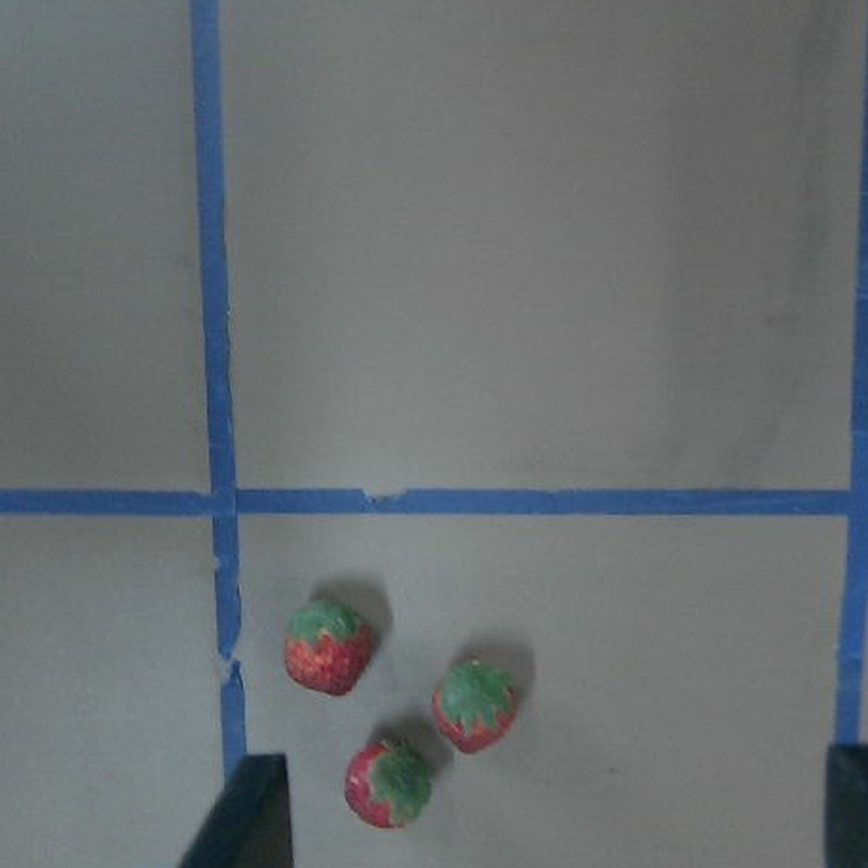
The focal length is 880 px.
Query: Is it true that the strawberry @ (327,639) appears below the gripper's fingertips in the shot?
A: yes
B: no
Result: B
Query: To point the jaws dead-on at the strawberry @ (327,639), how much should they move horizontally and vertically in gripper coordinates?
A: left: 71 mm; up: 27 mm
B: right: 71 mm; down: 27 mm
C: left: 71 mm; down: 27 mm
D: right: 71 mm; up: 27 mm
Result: C
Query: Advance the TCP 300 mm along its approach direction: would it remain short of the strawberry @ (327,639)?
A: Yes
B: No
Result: B
